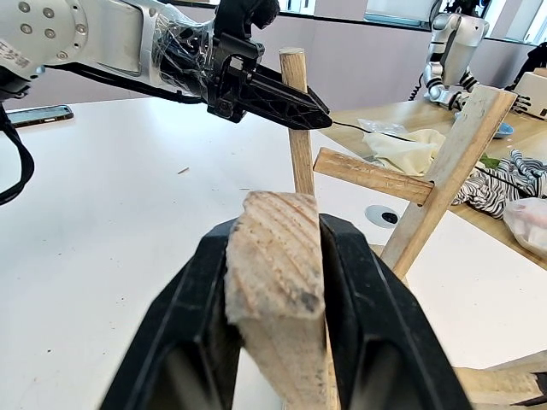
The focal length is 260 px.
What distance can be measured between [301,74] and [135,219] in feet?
1.026

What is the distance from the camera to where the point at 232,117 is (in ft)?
0.715

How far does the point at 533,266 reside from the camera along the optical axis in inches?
14.24

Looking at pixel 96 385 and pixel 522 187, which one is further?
pixel 522 187

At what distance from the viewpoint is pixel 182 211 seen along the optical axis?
1.317 ft

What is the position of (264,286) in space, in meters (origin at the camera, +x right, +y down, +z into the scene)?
(-0.003, 0.017, 0.061)

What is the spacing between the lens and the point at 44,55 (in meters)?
0.184

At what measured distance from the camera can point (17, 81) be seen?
0.195 meters

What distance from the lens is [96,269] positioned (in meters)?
0.311

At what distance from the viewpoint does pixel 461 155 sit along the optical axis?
0.175 meters

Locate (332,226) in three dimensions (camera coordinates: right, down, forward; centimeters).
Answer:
(1.6, 0.4, 7.7)

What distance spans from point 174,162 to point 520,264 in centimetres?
59.1

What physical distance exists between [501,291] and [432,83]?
3.266ft

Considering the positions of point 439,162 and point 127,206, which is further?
point 127,206

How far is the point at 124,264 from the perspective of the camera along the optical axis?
31.9 cm

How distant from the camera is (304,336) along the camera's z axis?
61 mm

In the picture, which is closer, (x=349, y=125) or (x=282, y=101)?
(x=282, y=101)

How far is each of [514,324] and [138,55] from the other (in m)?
0.460

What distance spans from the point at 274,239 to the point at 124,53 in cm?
21.8

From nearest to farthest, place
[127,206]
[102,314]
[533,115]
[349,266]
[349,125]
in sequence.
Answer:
1. [349,266]
2. [102,314]
3. [127,206]
4. [349,125]
5. [533,115]

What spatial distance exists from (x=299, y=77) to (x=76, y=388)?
1.040 feet

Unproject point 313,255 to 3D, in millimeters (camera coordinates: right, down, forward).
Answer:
(9, 11, 66)

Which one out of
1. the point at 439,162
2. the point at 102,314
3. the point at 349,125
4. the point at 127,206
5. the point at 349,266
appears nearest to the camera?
the point at 349,266
